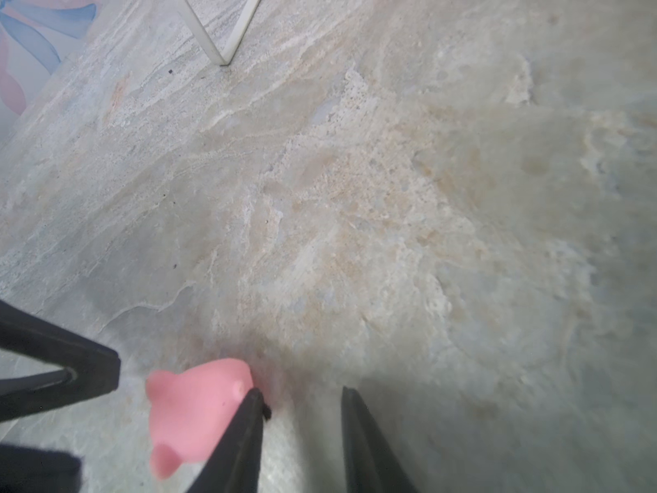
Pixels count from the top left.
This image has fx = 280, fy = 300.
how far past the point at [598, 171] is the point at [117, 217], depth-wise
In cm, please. 7.8
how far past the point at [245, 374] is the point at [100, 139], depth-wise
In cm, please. 12.1
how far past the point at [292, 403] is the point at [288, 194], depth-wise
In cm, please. 3.5
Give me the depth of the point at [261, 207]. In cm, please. 14.6
